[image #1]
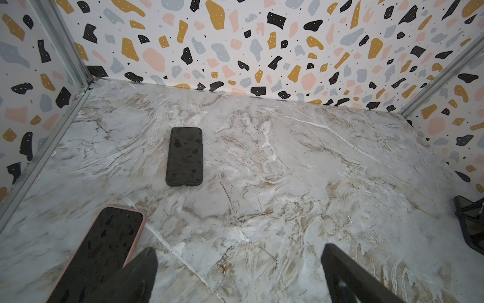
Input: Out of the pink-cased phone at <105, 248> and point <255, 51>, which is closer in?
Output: the pink-cased phone at <105, 248>
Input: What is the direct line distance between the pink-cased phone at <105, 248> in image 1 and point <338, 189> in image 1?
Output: around 48.0 cm
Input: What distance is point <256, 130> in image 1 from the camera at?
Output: around 48.4 cm
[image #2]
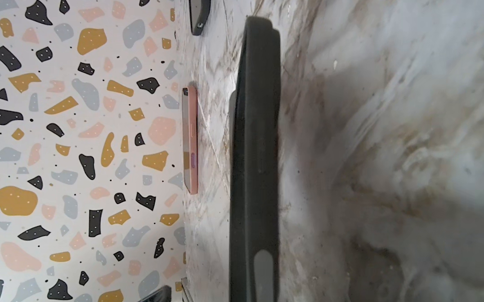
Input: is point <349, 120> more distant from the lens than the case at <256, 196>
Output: yes
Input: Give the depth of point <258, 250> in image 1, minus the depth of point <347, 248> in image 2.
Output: 17.7 cm
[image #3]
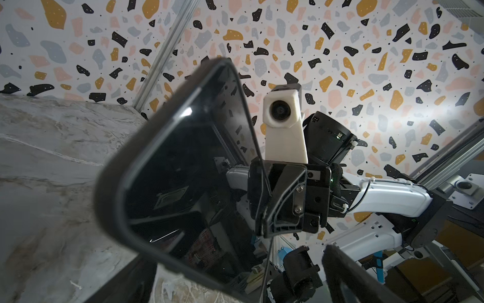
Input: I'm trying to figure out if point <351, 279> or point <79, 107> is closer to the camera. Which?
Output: point <351, 279>
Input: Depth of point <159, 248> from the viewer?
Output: around 6.1 cm
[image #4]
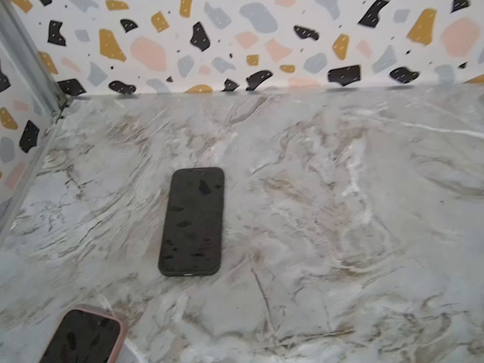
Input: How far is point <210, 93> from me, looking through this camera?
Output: around 62.9 cm
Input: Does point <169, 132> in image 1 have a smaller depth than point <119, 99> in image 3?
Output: yes
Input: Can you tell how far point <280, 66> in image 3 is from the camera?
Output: around 67.8 cm
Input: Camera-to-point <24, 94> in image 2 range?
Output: around 62.0 cm
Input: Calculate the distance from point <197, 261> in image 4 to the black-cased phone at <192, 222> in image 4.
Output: around 5.2 cm
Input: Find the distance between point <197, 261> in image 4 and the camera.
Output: around 39.0 cm
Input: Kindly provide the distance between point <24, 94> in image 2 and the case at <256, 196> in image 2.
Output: around 67.8 cm
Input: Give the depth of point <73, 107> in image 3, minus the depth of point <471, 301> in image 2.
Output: 39.6 cm
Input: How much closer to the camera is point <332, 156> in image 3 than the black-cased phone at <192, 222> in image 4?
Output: 17.1 cm
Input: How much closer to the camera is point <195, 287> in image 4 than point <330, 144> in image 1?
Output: 13.2 cm
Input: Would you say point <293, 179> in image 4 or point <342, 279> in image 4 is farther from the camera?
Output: point <293, 179> in image 4
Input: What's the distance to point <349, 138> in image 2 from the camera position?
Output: around 12.6 cm
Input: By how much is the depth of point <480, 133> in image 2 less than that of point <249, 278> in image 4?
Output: 30.5 cm
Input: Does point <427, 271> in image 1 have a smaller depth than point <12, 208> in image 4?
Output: yes
